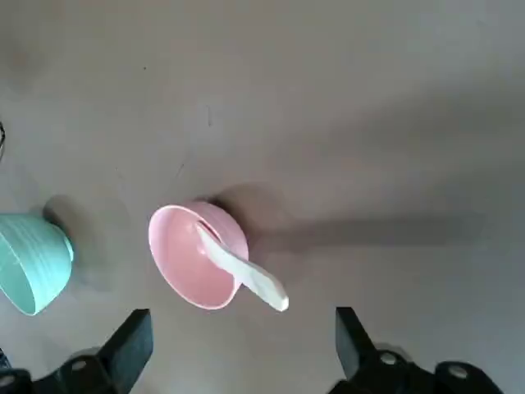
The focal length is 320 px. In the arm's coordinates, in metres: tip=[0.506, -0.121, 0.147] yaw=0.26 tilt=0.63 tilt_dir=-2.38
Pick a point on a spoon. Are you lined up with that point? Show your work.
Spoon: at (256, 278)
Where the gripper would land, going straight down: (347, 203)
Offset right in the image ≈ -0.030 m
Offset up in the image ≈ -0.027 m
Image right, in the arm's axes = (cos(yaw), sin(yaw)) = (cos(0.26), sin(0.26)) = (0.966, 0.257)
Image up, in the arm's axes = (-sin(yaw), cos(yaw)) = (-0.257, 0.966)
Move = offset right · image right + offset up · image up = -0.030 · (0.966, 0.257) + (-0.027) · (-0.257, 0.966) = (-0.022, -0.034) m
Goal = tip + move = (0.506, -0.121) + (-0.022, -0.034) = (0.484, -0.155) m
Distance to move = √((-0.022)² + (-0.034)²) = 0.040 m
Lined up (within 0.02 m)? 0.040 ≥ 0.02, so no
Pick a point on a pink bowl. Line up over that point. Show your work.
Pink bowl: at (207, 286)
Where the gripper would land, going straight down: (347, 203)
Offset right in the image ≈ -0.136 m
Offset up in the image ≈ -0.119 m
Image right, in the arm's axes = (cos(yaw), sin(yaw)) = (cos(0.26), sin(0.26)) = (0.966, 0.257)
Image up, in the arm's axes = (-sin(yaw), cos(yaw)) = (-0.257, 0.966)
Move = offset right · image right + offset up · image up = -0.136 · (0.966, 0.257) + (-0.119) · (-0.257, 0.966) = (-0.101, -0.150) m
Goal = tip + move = (0.506, -0.121) + (-0.101, -0.150) = (0.405, -0.271) m
Distance to move = √((-0.101)² + (-0.150)²) = 0.181 m
Lined up before moving (within 0.02 m)? 0.181 ≥ 0.02, so no
